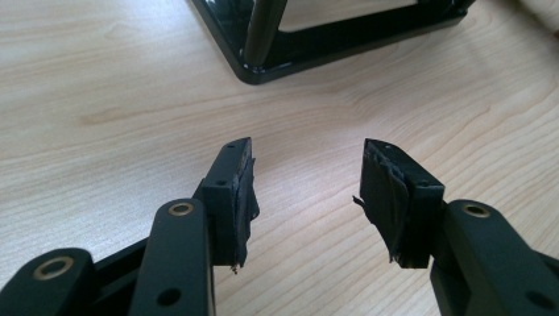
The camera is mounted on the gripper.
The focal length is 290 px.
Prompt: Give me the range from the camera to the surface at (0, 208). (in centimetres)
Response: About 12.8 cm.

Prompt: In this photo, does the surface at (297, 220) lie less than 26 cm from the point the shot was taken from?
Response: Yes.

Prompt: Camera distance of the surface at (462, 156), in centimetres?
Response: 22.6 cm.

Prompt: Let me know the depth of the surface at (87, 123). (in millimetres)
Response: Maybe 155 mm.

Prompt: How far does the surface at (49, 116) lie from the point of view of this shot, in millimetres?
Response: Depth: 150 mm.

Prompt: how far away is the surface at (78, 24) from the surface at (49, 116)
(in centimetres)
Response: My estimate is 6.7 cm.

